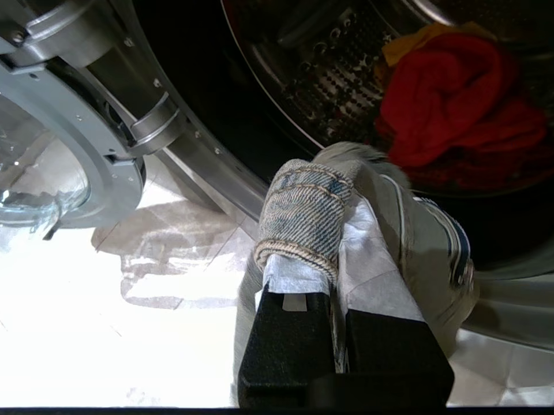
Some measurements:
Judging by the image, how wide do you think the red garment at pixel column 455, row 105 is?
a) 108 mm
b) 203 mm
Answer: b)
